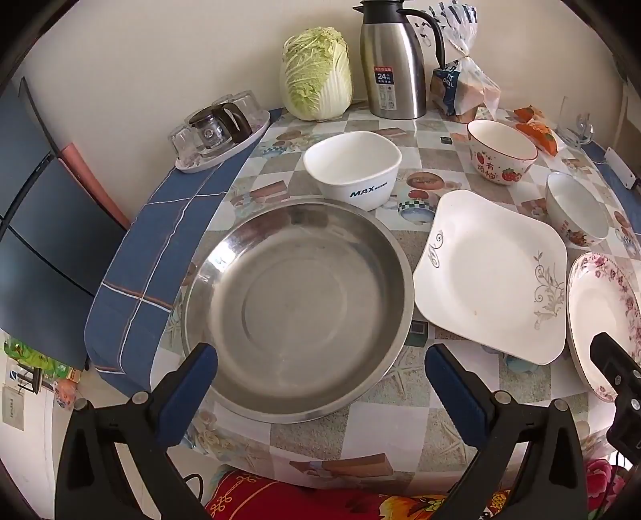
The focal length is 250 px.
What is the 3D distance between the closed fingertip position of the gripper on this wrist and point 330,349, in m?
0.095

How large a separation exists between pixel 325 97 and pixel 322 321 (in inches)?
16.44

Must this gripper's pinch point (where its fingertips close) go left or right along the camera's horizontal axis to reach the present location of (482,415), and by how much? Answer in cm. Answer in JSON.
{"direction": "right", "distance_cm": 5.1}

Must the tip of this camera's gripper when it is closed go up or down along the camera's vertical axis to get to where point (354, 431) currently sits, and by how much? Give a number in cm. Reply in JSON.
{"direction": "down", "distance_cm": 9.6}

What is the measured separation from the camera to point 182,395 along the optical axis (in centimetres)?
6.9

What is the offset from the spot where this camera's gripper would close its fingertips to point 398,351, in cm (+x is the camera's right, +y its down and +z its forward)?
(6.0, 2.3, 4.2)

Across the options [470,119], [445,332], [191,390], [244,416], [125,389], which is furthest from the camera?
[470,119]

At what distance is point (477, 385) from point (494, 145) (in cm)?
40.0

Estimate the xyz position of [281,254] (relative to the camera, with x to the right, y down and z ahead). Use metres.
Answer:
(-0.046, -0.025, 0.290)

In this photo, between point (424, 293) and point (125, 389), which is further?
point (125, 389)

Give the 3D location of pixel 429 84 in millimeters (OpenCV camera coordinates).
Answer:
(252, -437, 395)

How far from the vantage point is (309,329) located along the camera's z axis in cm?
23.3

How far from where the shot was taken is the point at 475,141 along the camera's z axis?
24.5 cm

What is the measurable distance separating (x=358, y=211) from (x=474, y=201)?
0.139m

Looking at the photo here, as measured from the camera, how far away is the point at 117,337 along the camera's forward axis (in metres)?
0.289

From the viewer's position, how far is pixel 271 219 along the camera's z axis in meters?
0.291

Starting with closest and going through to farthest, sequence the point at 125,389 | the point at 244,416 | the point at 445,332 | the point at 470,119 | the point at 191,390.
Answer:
the point at 191,390 → the point at 244,416 → the point at 445,332 → the point at 125,389 → the point at 470,119

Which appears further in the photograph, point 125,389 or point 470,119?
point 470,119

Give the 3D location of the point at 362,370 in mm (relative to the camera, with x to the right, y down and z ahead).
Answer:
(36, 80, 193)

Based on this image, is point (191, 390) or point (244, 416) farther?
point (244, 416)

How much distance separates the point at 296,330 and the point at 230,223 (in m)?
0.203

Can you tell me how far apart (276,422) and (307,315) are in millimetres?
109

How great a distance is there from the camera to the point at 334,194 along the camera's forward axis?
257mm

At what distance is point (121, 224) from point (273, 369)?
5.088 feet

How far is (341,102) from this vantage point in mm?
403

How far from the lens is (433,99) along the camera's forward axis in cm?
40.6

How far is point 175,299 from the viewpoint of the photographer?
29.7cm
